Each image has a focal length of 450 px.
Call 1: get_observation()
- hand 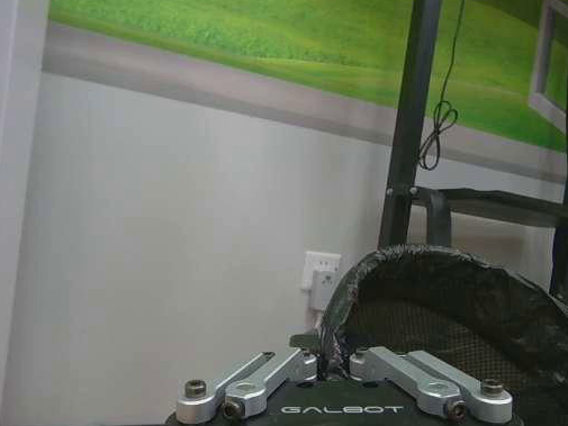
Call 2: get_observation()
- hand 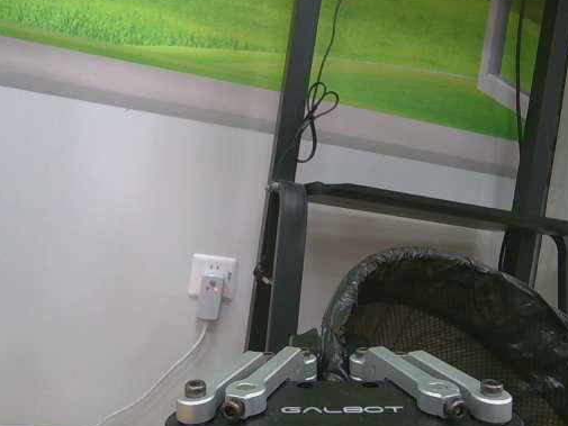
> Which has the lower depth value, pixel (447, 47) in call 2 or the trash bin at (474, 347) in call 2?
the trash bin at (474, 347) in call 2
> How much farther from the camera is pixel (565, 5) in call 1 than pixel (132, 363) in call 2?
0.294 m
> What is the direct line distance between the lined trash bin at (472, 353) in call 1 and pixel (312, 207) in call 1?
0.678 m
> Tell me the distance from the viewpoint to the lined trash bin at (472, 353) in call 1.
0.281 m
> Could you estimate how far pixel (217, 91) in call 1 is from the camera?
0.879 m
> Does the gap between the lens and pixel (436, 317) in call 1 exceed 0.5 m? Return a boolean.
false
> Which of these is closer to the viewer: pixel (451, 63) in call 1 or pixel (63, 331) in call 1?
pixel (63, 331) in call 1
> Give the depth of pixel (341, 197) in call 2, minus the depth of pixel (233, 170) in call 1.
-0.271 m
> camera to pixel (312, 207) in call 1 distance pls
0.947 m
